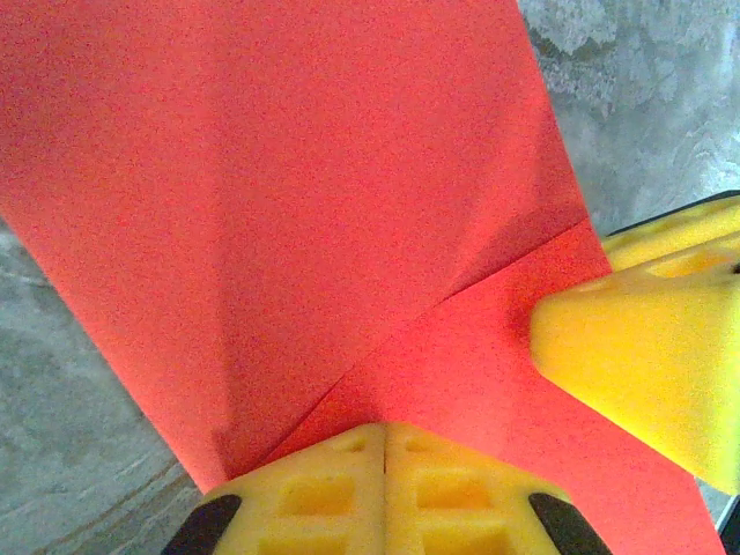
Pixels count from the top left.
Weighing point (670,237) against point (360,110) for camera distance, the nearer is point (360,110).
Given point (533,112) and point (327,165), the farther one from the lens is point (533,112).
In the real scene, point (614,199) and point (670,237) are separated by 33 millimeters, point to point.
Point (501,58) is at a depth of 96 millimeters.
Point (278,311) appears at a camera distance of 75 millimeters.
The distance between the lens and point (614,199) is 134 millimeters.
